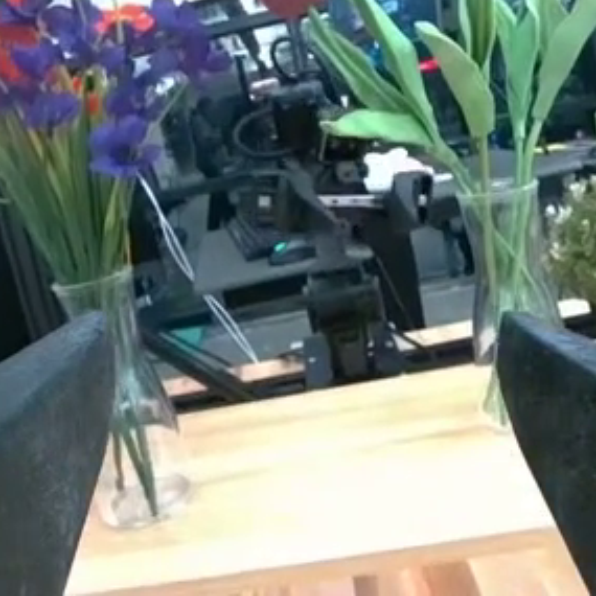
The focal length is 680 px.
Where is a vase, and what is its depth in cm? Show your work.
Pixel: (141, 482)
Edge pixels: (102, 279), (148, 524)
Apparent size = √((148 - 102)² + (524 - 279)²) = 249 px
True size ≈ 14.5 cm
Depth = focal length × true size / apparent size = 680 × 14.5 / 249 = 39.6 cm
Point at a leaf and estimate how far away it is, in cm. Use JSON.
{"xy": [461, 72], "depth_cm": 33.6}
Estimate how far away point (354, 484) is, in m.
0.380
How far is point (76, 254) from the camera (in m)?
0.368
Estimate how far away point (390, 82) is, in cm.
38.7
